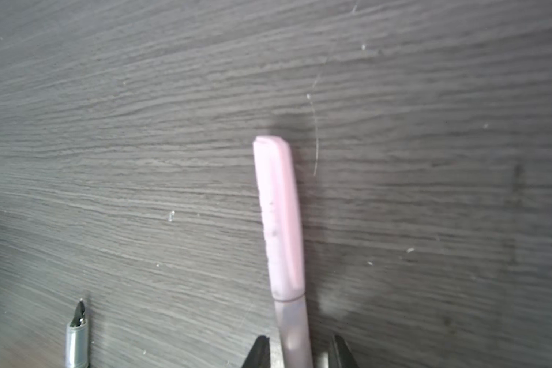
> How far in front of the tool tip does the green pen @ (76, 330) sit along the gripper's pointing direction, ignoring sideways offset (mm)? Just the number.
44
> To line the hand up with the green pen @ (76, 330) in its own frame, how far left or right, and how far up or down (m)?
left 0.147, down 0.049
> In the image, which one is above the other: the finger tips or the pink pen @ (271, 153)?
the pink pen @ (271, 153)
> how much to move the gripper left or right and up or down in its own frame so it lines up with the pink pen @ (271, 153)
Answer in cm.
left 1.2, up 6.6
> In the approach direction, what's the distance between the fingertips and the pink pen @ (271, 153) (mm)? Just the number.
19
